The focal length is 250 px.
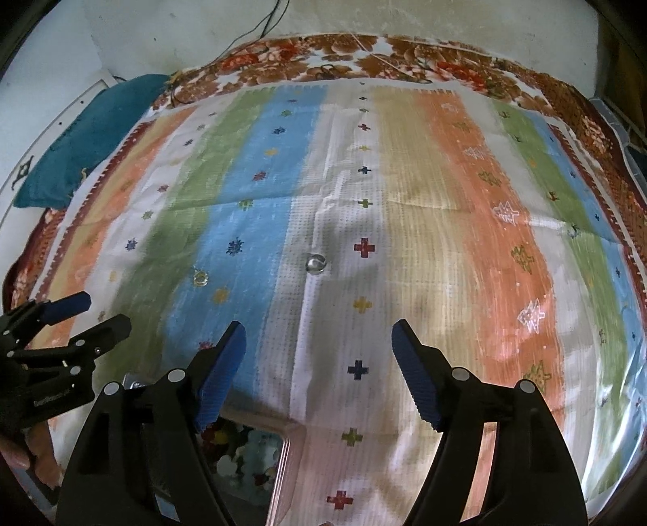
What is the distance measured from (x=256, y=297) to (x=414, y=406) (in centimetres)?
17.2

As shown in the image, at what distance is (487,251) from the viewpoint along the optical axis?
22.5 cm

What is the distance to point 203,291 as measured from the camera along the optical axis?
0.24 m

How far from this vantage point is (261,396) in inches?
7.28

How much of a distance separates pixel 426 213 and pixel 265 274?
18.2cm

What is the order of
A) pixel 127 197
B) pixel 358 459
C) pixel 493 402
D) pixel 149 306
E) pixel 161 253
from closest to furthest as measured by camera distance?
pixel 493 402
pixel 358 459
pixel 149 306
pixel 161 253
pixel 127 197

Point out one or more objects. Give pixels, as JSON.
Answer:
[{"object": "clear bead", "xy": [314, 263]}]

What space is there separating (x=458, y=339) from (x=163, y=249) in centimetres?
35.0

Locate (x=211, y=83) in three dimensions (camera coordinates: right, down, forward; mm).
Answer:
(-345, -556, 560)

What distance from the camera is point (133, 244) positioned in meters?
0.29

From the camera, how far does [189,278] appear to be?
0.25 meters

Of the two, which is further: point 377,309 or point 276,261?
point 276,261

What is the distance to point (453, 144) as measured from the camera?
1.064 ft

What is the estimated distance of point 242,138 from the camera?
1.226 ft

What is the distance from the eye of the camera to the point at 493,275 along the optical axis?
0.696 feet

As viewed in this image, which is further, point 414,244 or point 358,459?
point 414,244

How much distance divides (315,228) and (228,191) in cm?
14.5

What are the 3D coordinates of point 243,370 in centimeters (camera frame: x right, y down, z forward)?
(-7.0, 9.4, 19.8)
